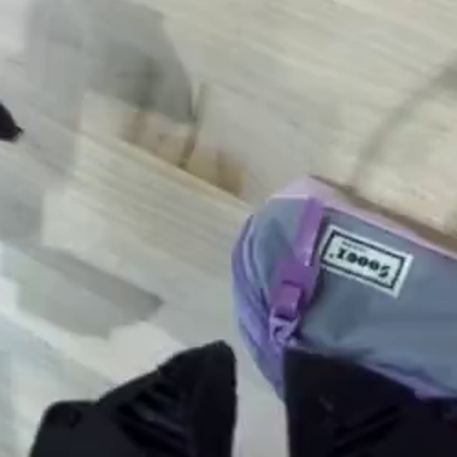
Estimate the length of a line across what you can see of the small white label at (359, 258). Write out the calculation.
Actual size ~ 3.8 cm
Edges: (322, 244), (404, 276)
Size in the image = sqrt((404 - 322)**2 + (276 - 244)**2) = 88 px
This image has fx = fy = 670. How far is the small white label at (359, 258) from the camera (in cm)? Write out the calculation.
Depth = focal length * actual size / size in the image = 670 * 3.8 / 88 = 28.9 cm
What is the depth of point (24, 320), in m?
0.42
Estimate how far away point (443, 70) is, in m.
0.31
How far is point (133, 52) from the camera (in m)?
0.36
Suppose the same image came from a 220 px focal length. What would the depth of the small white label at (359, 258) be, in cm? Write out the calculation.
Depth = focal length * actual size / size in the image = 220 * 3.8 / 88 = 9.5 cm
